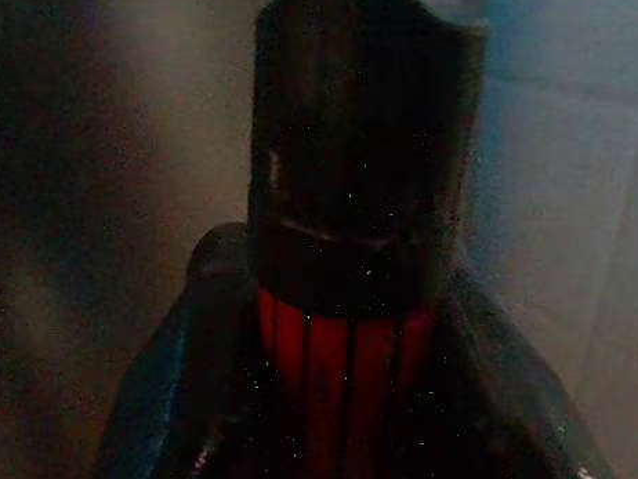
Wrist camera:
- the spot at pixel column 432, row 395 range from camera: 67 mm
- the spot at pixel column 635, row 118 observed depth: 435 mm
- the spot at pixel column 635, row 118 / the red-and-black handle at column 347, row 297 distance: 454 mm
- the red-and-black handle at column 347, row 297 distance from lens: 60 mm
